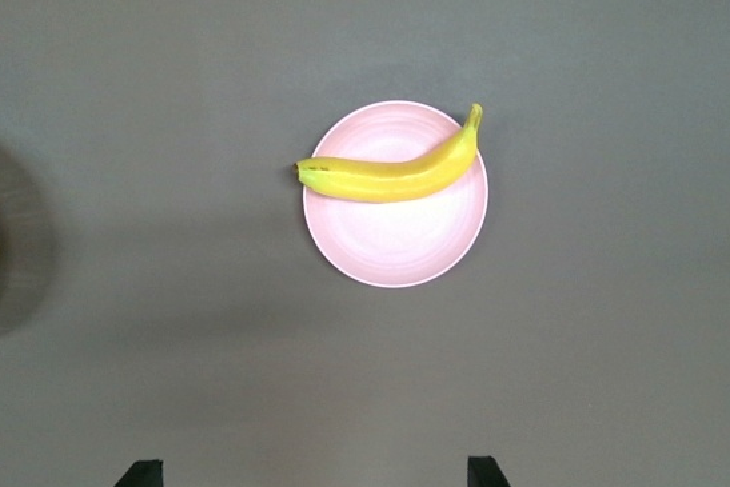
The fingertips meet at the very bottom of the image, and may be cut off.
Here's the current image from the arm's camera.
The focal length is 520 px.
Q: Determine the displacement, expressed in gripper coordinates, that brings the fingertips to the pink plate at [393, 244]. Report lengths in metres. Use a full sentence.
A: In the gripper frame, the offset from the fingertips to the pink plate at [393, 244] is 0.063 metres right, 0.050 metres up and 0.426 metres forward.
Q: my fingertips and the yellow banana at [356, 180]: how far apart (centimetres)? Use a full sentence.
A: Right now, the yellow banana at [356, 180] is 38.8 centimetres from the gripper tips.
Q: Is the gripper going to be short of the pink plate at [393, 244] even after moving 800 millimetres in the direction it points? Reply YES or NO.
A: NO
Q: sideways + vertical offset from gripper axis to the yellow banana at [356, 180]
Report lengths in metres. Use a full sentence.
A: Aligning the claw with the yellow banana at [356, 180] in the tool frame takes 0.021 metres right and 0.117 metres up.
